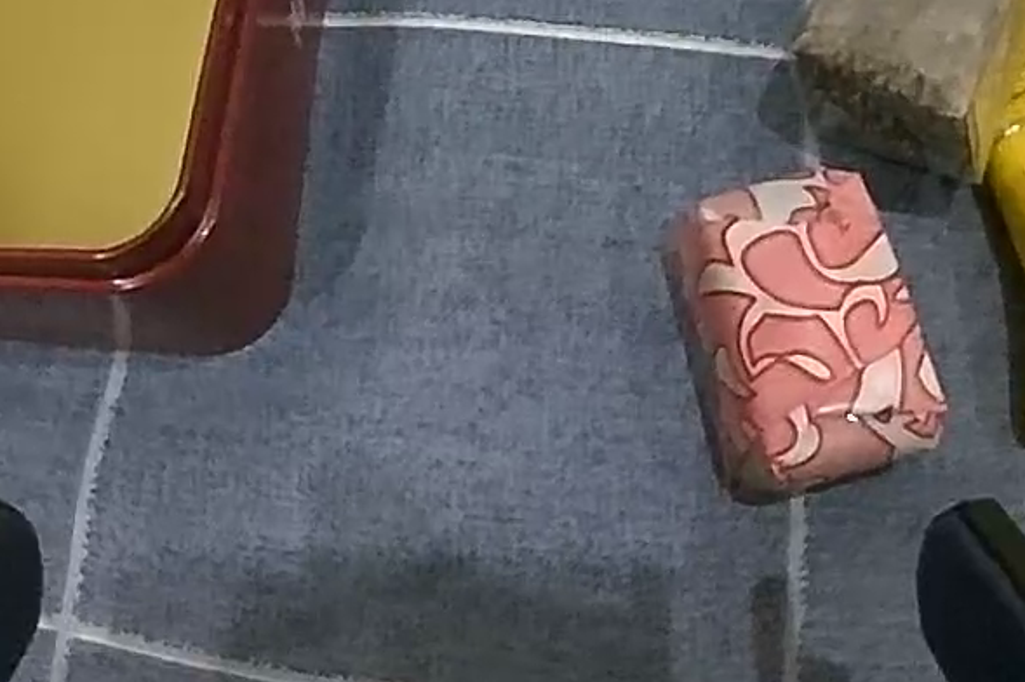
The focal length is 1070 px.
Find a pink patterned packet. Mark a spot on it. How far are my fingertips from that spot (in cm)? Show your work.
Where the fingertips would meet: pixel (476, 463), depth ≈ 13.1 cm
Pink patterned packet: pixel (801, 322), depth ≈ 16.0 cm
Ahead = object depth - fingertip depth = 16.0 - 13.1 = 2.9 cm
Right of the fingertips ≈ 5.0 cm
Down from the fingertips ≈ -1.3 cm
Distance = sqrt(ahead^2 + right^2 + down^2) = sqrt(2.9^2 + 5.0^2 + (-1.3)^2) = 5.9 cm
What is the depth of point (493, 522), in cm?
17.4
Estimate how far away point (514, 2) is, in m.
0.211
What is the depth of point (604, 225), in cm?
19.3
